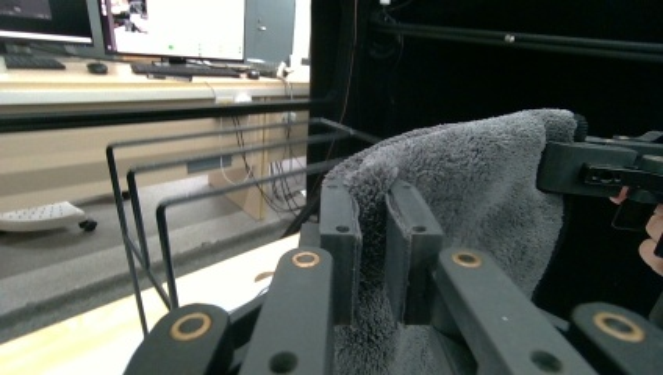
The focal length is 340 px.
Operator: What's the z-distance of the fleecy cloth near (460, 188) from the camera (m)?
Robot: Approximately 0.140 metres
